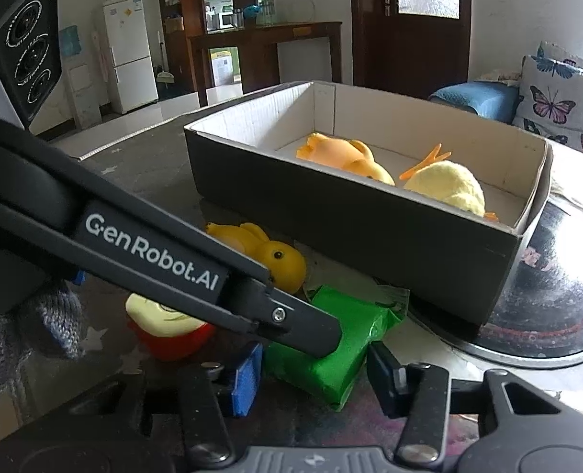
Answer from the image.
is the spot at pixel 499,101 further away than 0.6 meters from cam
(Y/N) Y
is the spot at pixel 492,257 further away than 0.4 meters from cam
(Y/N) N
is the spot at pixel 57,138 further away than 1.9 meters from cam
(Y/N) Y
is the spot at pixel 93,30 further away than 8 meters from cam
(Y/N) N
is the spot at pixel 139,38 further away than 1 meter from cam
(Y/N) Y
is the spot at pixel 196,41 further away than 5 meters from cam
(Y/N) N
